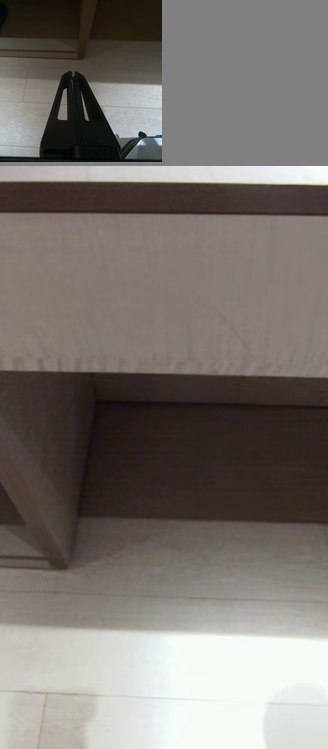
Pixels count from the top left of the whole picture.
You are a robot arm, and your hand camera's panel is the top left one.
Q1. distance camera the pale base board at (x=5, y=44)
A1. Looks like 710mm.

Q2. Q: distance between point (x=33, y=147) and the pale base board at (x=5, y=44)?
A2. Close to 523mm.

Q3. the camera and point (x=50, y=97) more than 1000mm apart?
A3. no

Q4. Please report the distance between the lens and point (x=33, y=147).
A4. 606mm.

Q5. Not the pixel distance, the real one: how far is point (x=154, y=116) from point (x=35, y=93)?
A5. I get 567mm.

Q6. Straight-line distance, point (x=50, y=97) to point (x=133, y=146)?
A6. That's roughly 413mm.

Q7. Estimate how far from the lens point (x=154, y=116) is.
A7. I'd say 722mm.

